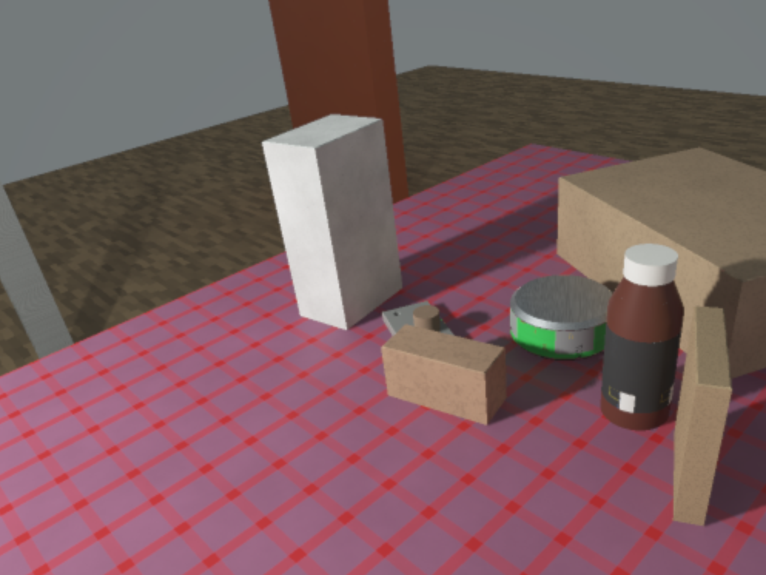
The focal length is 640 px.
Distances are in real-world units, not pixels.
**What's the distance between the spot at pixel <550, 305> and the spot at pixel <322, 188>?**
around 0.200 meters

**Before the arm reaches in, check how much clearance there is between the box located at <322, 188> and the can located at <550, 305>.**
around 0.126 meters

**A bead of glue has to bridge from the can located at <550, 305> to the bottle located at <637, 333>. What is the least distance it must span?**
around 0.039 meters

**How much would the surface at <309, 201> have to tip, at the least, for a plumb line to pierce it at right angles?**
around 90°

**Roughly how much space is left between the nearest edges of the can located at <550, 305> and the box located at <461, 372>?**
around 0.054 meters

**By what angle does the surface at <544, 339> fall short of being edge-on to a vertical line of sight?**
around 0°

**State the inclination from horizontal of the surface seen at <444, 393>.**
around 90°

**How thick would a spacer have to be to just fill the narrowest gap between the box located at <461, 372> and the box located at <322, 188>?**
around 0.089 meters

